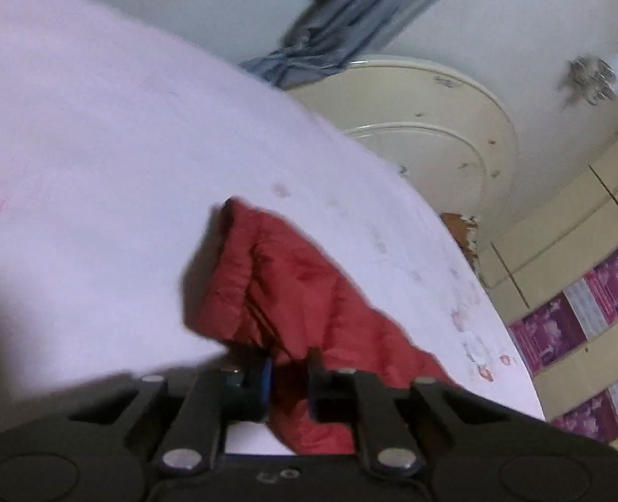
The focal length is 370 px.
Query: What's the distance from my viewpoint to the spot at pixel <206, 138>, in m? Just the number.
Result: 0.247
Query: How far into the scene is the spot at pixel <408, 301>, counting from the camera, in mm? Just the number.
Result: 343
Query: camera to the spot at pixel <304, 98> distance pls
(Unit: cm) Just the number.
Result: 89.4
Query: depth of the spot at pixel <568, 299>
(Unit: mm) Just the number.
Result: 1997
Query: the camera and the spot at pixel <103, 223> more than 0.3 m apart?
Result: Nope
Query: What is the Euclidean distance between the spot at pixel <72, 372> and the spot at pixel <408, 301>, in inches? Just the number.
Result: 11.8
